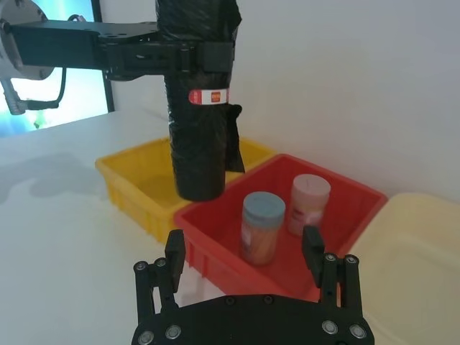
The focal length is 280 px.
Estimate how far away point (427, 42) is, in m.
0.352
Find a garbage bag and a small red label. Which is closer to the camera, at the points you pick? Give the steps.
Garbage bag: at (200, 151), depth ≈ 24.0 cm
Small red label: at (208, 95), depth ≈ 21.5 cm
Depths: 21.5 < 24.0
Closer: small red label
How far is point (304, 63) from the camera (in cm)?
47.9
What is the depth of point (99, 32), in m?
0.186
